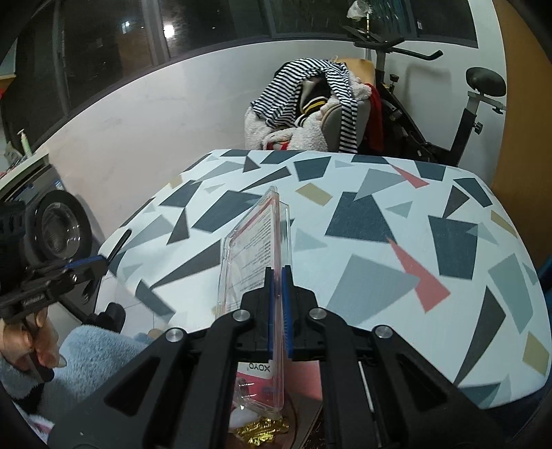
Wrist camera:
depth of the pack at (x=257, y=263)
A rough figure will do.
6 in
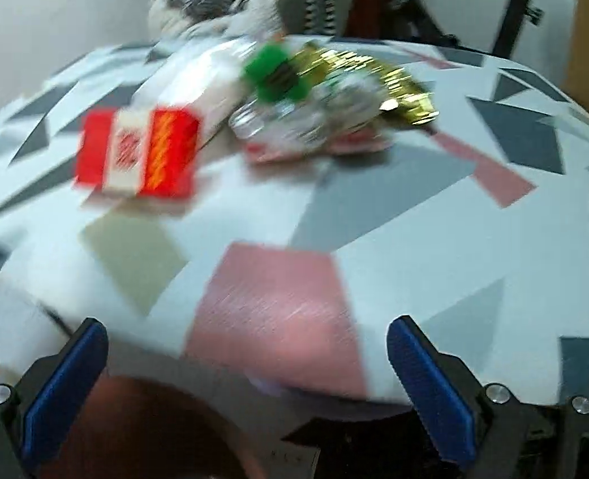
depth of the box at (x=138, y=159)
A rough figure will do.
8 in
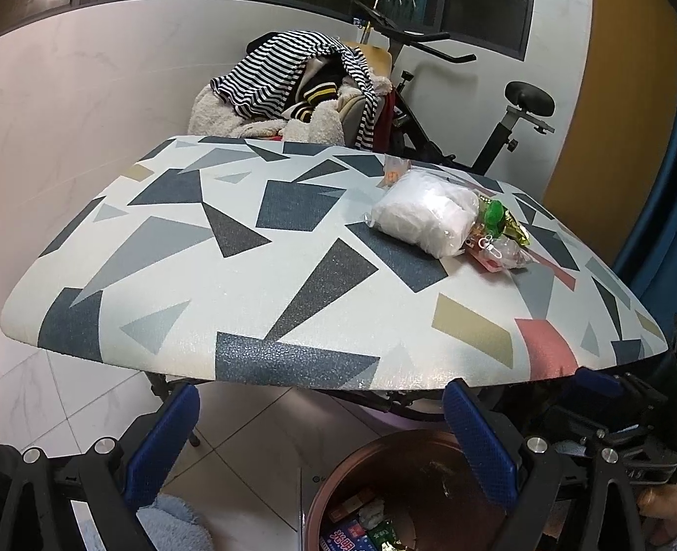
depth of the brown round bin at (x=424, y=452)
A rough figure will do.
13 in
